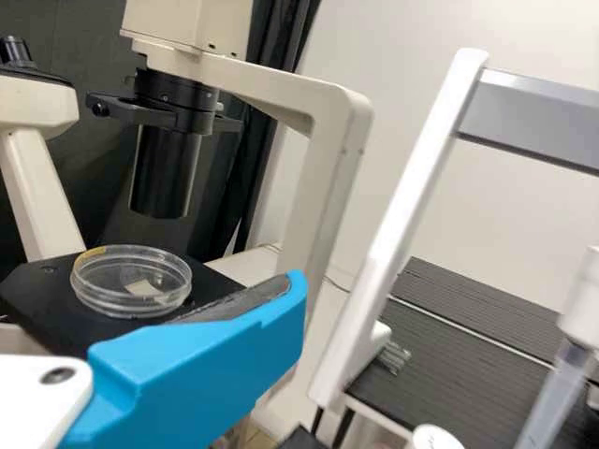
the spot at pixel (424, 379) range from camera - 40 centimeters
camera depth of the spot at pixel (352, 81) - 111 centimeters
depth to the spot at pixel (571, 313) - 27 centimeters
